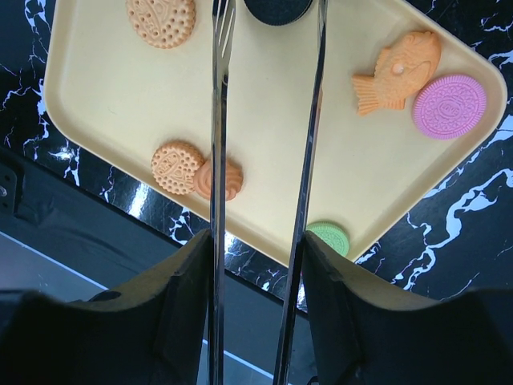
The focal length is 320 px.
Is the orange cookie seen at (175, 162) too wide to fit in the gripper, which opens to 8 cm? -> Nope.
Camera directions only: what left/right, up/down and forward/back move takes the orange cookie seen at (175, 162) to the yellow tray seen at (122, 95)? -> Left by 4.2 cm, then up by 5.5 cm, then back by 0.9 cm.
